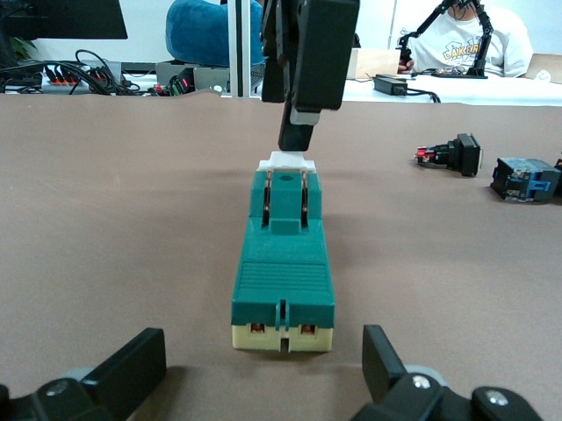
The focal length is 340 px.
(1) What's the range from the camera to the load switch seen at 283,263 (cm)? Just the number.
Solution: 15.8
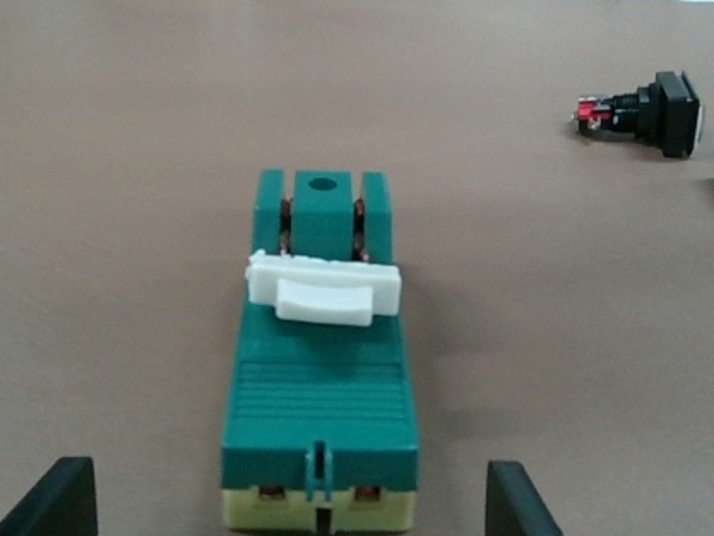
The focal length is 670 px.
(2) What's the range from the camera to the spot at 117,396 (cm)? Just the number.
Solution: 18.9
